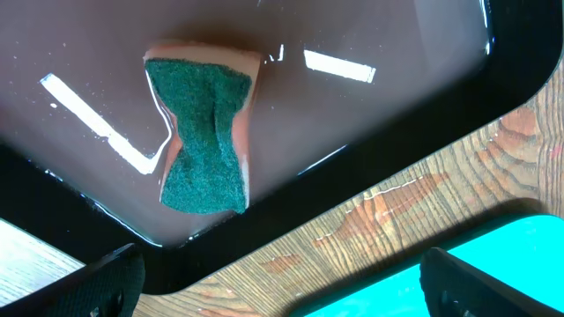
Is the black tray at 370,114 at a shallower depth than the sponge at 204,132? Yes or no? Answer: No.
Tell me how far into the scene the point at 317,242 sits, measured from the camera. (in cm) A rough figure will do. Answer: 24 cm.
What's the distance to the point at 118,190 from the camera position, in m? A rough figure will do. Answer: 0.18 m.
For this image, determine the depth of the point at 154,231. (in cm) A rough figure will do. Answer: 21 cm.
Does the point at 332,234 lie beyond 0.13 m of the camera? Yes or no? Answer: Yes.
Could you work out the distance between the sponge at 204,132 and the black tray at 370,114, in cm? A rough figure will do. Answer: 10 cm.
